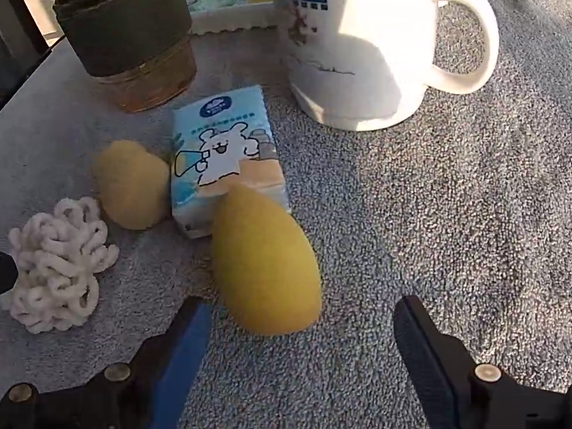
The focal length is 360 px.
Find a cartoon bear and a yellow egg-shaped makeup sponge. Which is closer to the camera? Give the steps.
Cartoon bear: at (223, 151), depth: about 16.4 cm
Yellow egg-shaped makeup sponge: at (265, 267), depth: about 11.7 cm
Depths: 11.7 < 16.4
Closer: yellow egg-shaped makeup sponge
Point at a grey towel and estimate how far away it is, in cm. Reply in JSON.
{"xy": [532, 206], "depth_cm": 15.7}
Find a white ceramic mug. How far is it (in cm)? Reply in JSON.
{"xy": [356, 26], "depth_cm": 14.4}
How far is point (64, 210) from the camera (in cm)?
15.1
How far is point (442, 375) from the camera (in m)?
0.073
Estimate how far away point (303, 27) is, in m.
0.153
